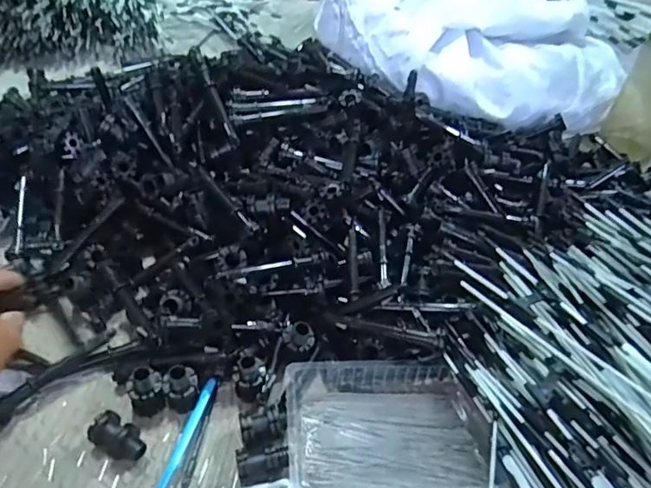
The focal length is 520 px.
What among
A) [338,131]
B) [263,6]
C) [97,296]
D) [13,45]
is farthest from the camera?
[263,6]

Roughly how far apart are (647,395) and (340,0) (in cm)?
46.7

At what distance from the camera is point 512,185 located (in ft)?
1.794

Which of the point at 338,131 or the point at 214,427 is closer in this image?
the point at 214,427

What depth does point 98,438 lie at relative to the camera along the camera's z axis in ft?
1.111

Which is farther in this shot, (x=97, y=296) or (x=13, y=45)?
(x=13, y=45)

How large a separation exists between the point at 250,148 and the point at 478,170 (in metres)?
0.228

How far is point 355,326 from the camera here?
0.394 meters

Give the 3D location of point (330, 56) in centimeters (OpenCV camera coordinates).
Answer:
(0.5, -21.1, 59.4)

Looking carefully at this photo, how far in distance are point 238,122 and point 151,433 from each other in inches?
11.37

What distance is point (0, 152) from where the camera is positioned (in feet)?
1.598

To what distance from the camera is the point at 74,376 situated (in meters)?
0.385

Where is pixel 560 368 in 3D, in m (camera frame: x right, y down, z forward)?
(0.151, 0.080, 0.341)

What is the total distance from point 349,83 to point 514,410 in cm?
36.9

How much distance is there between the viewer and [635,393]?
30.3cm

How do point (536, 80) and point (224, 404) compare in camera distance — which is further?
point (536, 80)

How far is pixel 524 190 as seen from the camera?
54.0 cm

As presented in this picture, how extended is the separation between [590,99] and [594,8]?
44.7cm

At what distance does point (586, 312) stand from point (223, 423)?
0.263 m

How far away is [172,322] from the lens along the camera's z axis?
35.6 cm

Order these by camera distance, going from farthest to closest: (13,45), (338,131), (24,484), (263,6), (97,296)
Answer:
(263,6)
(13,45)
(338,131)
(97,296)
(24,484)

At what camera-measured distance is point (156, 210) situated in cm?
47.3

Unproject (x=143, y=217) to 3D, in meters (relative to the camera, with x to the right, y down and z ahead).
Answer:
(-0.167, -0.024, 0.472)
